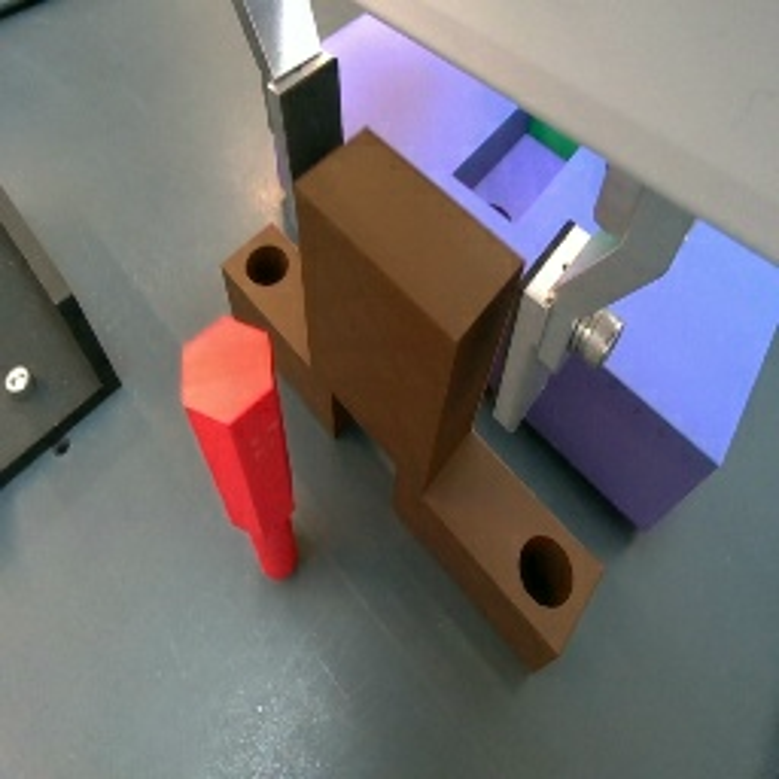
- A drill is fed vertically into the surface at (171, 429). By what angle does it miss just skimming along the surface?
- 90 deg
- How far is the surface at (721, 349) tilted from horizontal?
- 1 deg
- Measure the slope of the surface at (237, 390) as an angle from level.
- 1 deg
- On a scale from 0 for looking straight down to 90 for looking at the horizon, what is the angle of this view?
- 33 deg
